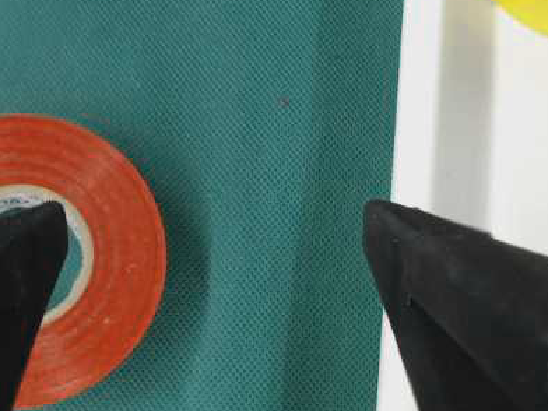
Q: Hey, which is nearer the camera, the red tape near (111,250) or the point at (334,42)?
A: The red tape near (111,250)
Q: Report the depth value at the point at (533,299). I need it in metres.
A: 0.101 metres
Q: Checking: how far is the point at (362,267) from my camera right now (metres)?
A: 0.259 metres
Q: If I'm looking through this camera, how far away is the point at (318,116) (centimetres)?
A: 26.5 centimetres
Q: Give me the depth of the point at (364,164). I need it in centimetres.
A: 26.5 centimetres
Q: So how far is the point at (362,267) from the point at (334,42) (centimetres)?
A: 6.7 centimetres
